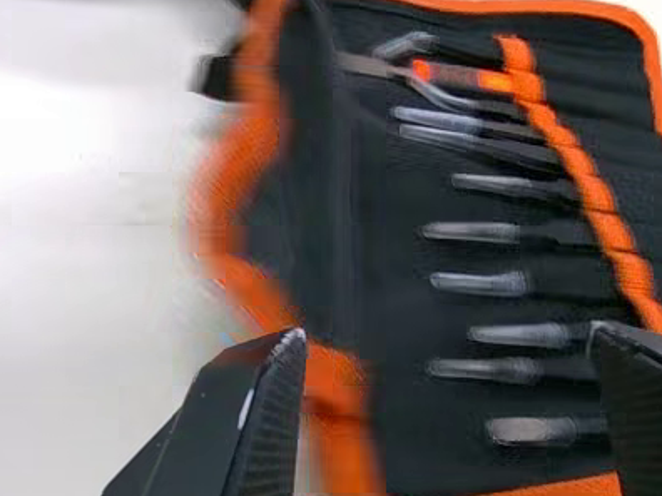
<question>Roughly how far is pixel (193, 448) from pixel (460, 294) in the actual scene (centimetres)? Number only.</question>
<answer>10.8</answer>
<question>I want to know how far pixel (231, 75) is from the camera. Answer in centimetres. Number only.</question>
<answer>19.1</answer>
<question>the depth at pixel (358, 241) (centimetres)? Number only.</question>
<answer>16.7</answer>
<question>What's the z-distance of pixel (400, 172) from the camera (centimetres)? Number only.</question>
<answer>19.1</answer>
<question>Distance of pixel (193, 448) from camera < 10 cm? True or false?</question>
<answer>True</answer>
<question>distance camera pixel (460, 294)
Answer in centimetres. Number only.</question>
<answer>16.3</answer>
